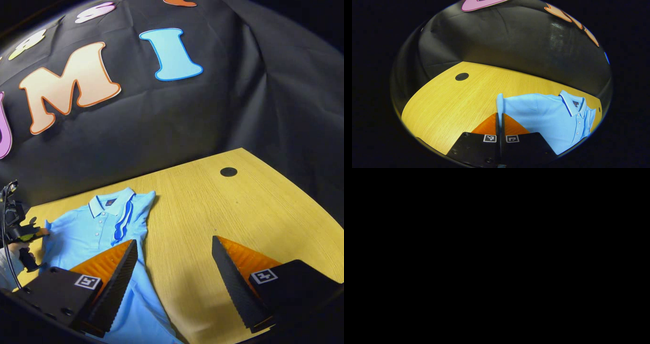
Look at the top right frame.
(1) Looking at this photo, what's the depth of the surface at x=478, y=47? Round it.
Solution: About 25cm
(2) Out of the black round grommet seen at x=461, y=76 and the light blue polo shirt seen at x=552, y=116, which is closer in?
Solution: The light blue polo shirt
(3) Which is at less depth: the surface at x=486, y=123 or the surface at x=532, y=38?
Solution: The surface at x=486, y=123
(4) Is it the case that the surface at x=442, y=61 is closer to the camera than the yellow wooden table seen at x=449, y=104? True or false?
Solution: False
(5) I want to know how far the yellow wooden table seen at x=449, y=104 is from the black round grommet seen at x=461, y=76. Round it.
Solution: About 13cm
